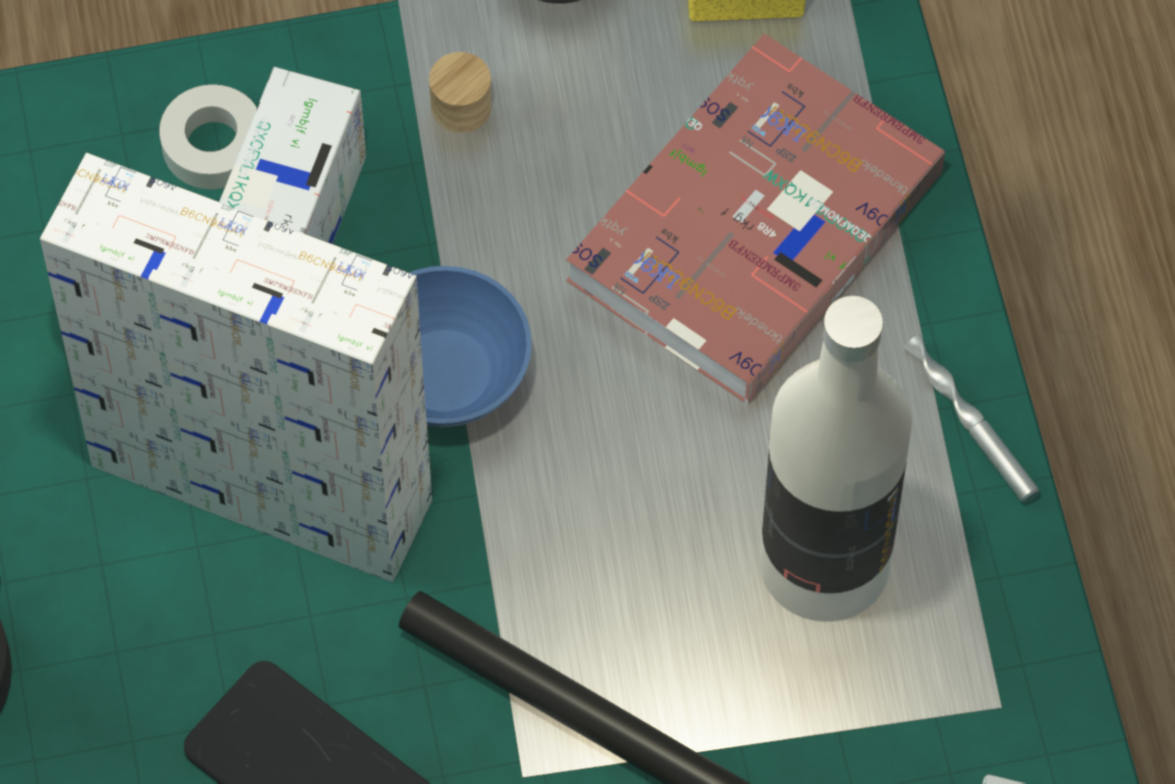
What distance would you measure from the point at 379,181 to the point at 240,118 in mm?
92

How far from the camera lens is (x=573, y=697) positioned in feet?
8.210

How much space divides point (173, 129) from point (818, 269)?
0.399 m

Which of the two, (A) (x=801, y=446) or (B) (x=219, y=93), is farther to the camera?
(B) (x=219, y=93)

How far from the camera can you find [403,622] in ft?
8.300

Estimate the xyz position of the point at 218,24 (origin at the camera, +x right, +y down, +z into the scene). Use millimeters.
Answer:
(-318, -316, 3808)

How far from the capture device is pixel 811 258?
2.626 m

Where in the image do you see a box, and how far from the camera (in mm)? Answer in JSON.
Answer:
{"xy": [242, 365], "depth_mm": 2381}

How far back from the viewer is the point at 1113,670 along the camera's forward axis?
11.612 feet

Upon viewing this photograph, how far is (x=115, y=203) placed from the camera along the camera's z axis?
7.723 ft

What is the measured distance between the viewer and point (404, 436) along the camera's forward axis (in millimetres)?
2449

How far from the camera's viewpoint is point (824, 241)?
2.631m

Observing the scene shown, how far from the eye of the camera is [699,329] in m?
2.605

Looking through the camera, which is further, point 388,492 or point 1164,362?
point 1164,362

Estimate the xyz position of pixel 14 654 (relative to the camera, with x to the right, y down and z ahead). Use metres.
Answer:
(-0.329, 0.150, 2.542)

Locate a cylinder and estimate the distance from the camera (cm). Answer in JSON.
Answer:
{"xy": [460, 92], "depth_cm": 267.1}

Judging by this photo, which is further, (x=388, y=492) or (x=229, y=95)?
(x=229, y=95)

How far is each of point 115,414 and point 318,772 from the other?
0.233 meters

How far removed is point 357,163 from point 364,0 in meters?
1.169
